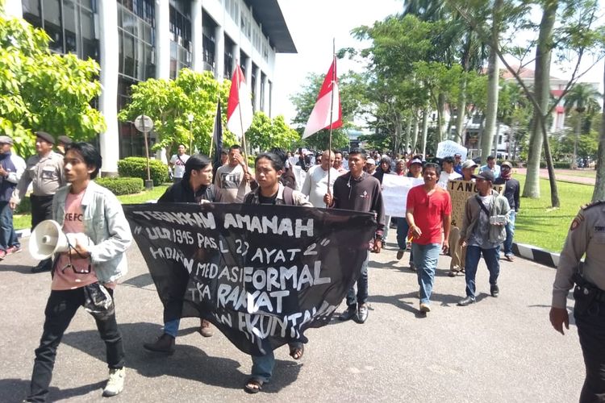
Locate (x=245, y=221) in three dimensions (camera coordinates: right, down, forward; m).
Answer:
(-0.42, 0.15, 3.39)

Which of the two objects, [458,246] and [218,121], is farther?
[218,121]

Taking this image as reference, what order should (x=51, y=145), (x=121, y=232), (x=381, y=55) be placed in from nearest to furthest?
(x=121, y=232), (x=51, y=145), (x=381, y=55)

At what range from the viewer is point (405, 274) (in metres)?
6.99

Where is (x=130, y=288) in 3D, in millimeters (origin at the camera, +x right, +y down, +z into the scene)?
(-2065, 1040, 5547)

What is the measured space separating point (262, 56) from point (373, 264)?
50.1 meters

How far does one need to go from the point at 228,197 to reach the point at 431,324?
3.08 m

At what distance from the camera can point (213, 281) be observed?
3547mm

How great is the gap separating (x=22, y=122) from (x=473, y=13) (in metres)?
9.75

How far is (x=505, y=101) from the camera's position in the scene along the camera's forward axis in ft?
76.6

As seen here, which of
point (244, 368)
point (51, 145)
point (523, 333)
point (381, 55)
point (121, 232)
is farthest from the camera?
point (381, 55)

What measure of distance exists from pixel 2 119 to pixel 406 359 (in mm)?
6517

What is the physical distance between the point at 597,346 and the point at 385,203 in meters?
6.65

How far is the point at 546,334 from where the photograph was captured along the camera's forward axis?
4.64 metres

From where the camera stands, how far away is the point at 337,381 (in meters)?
3.44

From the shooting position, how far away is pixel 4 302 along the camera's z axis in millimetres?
4832

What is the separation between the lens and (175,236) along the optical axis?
3699mm

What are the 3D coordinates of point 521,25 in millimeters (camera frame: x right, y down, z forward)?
(5519, -4442, 11656)

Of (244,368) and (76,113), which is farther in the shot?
(76,113)

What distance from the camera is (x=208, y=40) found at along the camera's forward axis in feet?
116

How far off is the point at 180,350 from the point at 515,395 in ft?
8.63

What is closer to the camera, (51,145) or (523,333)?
(523,333)

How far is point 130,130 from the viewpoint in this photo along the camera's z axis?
77.9ft
